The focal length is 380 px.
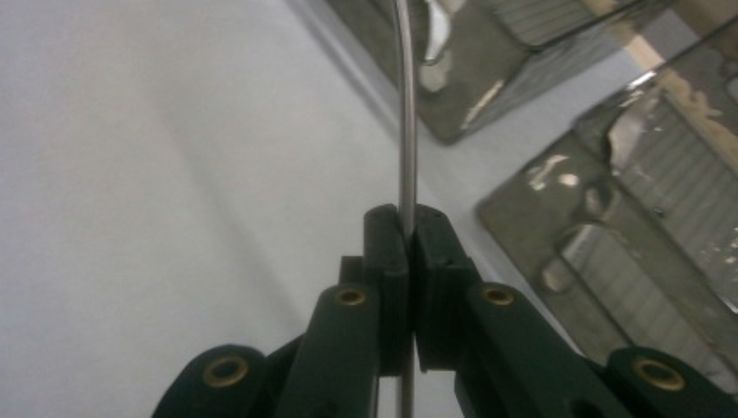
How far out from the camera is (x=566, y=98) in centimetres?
28.1

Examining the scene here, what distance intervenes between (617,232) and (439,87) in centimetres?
10.8

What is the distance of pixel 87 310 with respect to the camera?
0.14m

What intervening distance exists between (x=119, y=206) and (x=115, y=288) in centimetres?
3.4

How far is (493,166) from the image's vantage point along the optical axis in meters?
0.23

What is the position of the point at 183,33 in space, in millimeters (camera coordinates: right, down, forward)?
(-98, -93, 200)

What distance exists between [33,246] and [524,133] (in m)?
0.26

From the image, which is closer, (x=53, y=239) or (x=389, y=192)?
(x=53, y=239)

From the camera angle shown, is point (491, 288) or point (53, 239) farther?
point (53, 239)

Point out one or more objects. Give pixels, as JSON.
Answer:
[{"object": "thin metal handle", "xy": [406, 131]}]

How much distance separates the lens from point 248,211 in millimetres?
172

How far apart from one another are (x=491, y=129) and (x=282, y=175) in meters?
0.14

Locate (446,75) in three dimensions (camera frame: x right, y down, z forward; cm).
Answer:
(4.0, -6.8, 19.3)

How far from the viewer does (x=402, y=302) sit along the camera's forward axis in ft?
0.24

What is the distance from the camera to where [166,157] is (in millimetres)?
170

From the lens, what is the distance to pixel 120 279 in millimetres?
146

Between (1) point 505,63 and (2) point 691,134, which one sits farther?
(2) point 691,134

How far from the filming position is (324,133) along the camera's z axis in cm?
20.2
